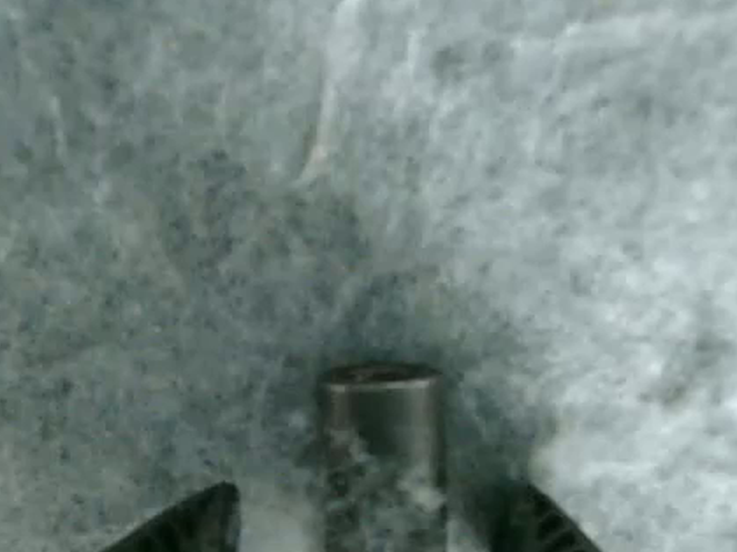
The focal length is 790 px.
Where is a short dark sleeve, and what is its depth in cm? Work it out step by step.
Location: (382, 489)
Endpoints: (323, 492), (445, 491)
Size in pixels = √((445 − 323)² + (492 − 491)²) = 122 px
Actual size ≈ 1.7 cm
Distance from the camera = focal length × actual size ÷ size in pixels = 790 × 1.7 ÷ 122 = 11.0 cm
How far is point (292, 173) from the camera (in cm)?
11.5
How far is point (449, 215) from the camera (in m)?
0.113
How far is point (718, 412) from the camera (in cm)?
11.3
